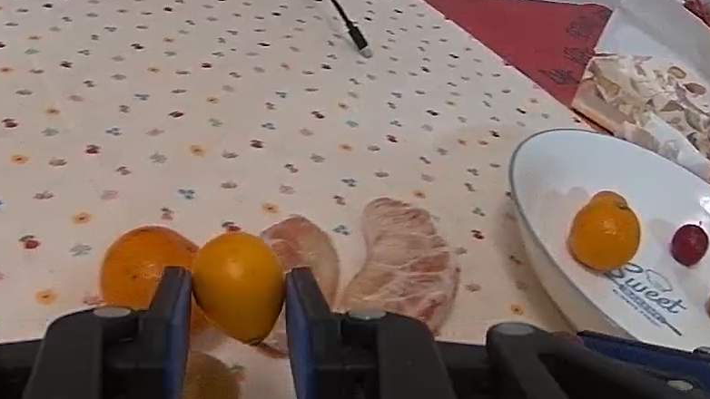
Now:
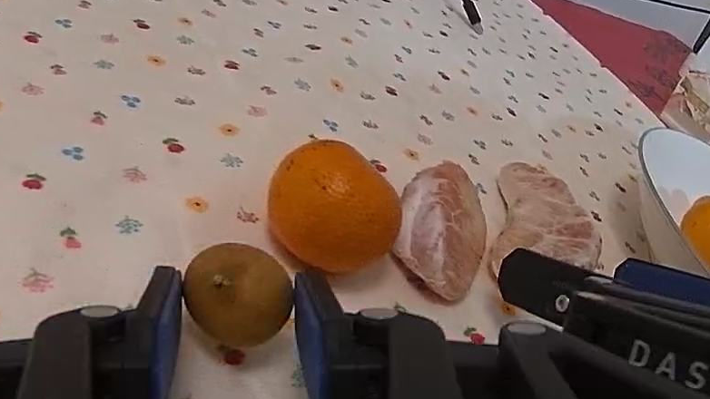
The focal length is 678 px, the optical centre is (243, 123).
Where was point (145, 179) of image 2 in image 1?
[2, 280]
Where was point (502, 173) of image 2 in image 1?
[366, 211]
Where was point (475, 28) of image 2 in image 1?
[363, 53]
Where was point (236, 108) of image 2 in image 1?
[91, 194]
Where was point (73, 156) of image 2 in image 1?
out of view
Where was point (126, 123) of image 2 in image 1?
out of view
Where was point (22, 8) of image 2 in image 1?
out of view
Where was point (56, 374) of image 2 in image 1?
on the gripper
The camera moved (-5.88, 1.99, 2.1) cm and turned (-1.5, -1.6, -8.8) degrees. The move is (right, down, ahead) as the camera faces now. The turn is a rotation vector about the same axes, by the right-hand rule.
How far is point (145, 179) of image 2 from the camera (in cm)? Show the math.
Same point in image 1: (2, 280)
Lens distortion: too large to triangulate
Depth ≈ 22.0 cm
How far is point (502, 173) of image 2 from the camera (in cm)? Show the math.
Same point in image 1: (366, 211)
Lens distortion: too large to triangulate
Depth ≈ 29.4 cm
